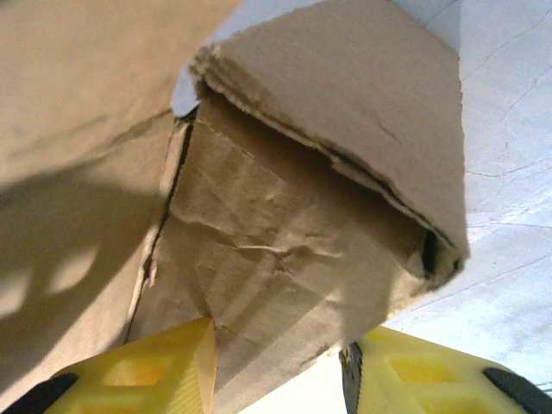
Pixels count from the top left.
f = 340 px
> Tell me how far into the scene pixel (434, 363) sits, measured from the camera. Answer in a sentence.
In camera coordinates, pixel (434, 363) has a depth of 2.7 in.
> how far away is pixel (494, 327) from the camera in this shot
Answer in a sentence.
Along the camera's viewing axis, pixel (494, 327) is 9.2 in out.
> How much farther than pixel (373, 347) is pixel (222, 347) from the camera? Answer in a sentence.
Relative to the camera, pixel (222, 347) is deeper than pixel (373, 347) by 0.9 in.
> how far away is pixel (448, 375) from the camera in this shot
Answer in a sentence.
The scene depth at pixel (448, 375) is 2.5 in.
